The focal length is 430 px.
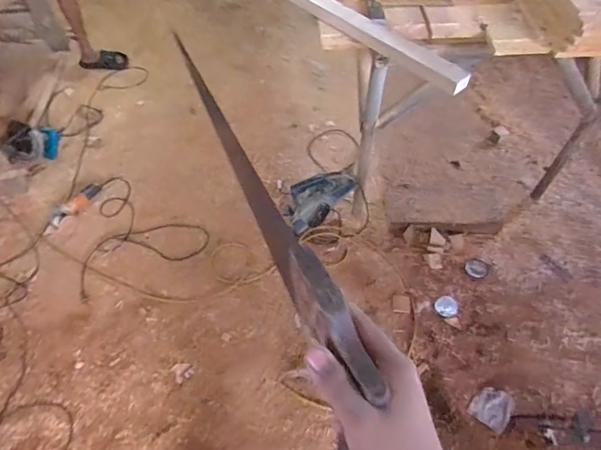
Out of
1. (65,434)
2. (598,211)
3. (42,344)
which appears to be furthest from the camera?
(598,211)

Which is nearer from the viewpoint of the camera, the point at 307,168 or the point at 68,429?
the point at 68,429

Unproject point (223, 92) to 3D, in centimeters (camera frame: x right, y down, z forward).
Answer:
(-46.0, -79.5, 254.9)

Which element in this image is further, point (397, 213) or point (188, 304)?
point (397, 213)

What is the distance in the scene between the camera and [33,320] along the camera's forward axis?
1.597 meters

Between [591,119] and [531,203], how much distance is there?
489 mm

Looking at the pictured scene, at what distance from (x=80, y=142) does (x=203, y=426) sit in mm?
1547

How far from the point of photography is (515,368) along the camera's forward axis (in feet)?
4.834

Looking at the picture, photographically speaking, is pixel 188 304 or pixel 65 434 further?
pixel 188 304

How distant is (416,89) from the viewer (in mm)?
1369

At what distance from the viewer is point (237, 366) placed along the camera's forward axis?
150.6 cm

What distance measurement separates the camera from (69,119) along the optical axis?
225.2 centimetres

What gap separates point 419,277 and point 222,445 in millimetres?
938

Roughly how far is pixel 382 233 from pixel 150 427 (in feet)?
3.685

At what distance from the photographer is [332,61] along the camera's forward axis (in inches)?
95.51

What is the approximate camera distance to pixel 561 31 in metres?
1.142

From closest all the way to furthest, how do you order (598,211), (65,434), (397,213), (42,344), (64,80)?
(65,434)
(42,344)
(397,213)
(598,211)
(64,80)

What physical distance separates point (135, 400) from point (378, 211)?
1.178m

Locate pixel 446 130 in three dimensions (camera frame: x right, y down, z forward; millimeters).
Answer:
(721, -464, 2097)

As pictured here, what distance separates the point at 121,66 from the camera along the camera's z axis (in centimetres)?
259.9

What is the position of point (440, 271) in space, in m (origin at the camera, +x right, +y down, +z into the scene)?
(0.557, 0.186, 1.693)

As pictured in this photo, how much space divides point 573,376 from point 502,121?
1.311m

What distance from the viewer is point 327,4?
1.239m
